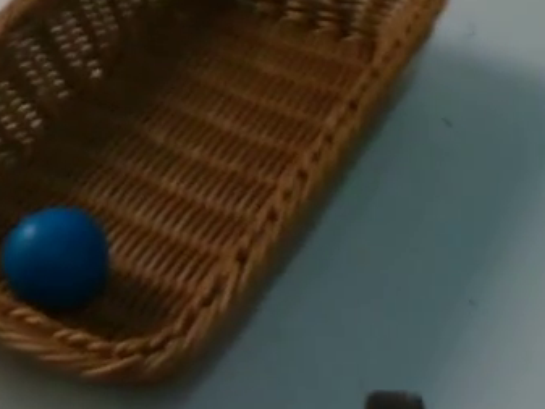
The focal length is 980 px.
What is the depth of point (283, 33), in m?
0.579
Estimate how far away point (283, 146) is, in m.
0.519
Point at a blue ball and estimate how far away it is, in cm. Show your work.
Location: (57, 251)
Opposite edges: (55, 209), (55, 311)
Size in pixels = 311 - 209 = 102 px
Real size: about 4.5 cm
Distance = focal length * real size / size in pixels = 980 * 4.5 / 102 = 43.2 cm
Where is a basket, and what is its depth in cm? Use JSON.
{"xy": [186, 76], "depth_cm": 55.4}
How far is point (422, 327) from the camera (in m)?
0.459
